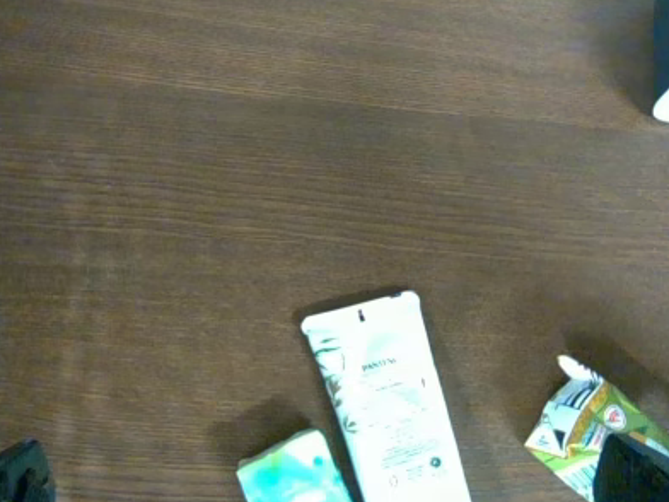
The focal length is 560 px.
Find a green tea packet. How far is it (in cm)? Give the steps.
Pixel: (589, 410)
Edge pixels: (566, 482), (634, 407)
Size in the image = √((634 − 566)² + (482 − 407)²) = 101 px
Physical size ≈ 6.1 cm
Depth = focal length × physical size ÷ size in the image = 560 × 6.1 ÷ 101 = 33.8 cm
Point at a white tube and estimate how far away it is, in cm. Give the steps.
Pixel: (369, 338)
Edge pixels: (354, 459), (452, 433)
Size in the image = √((452 − 354)² + (459 − 433)²) = 101 px
Physical size ≈ 5.9 cm
Depth = focal length × physical size ÷ size in the image = 560 × 5.9 ÷ 101 = 32.7 cm
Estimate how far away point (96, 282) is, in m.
0.347
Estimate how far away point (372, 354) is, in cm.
33.2
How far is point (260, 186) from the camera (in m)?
0.373
